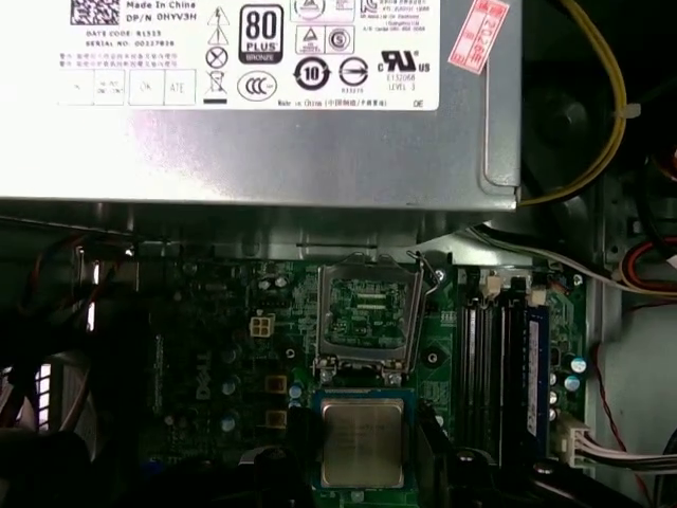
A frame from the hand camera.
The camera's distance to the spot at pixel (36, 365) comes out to 13 centimetres.
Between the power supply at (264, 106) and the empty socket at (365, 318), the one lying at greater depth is the empty socket.
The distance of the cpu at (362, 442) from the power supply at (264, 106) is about 12 centimetres.
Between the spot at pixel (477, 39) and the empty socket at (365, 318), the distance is 16 centimetres.
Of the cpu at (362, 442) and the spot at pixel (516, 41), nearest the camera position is the spot at pixel (516, 41).
